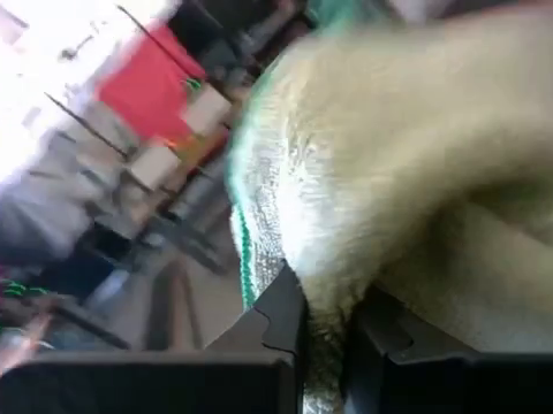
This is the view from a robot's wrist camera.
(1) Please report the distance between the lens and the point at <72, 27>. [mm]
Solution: 3120mm
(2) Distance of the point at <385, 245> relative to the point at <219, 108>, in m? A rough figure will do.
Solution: 2.56m
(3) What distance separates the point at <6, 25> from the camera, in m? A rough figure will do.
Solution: 3.04m
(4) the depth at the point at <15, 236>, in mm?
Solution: 3675mm
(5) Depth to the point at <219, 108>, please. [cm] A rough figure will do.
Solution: 252cm
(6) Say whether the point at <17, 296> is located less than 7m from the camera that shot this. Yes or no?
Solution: Yes
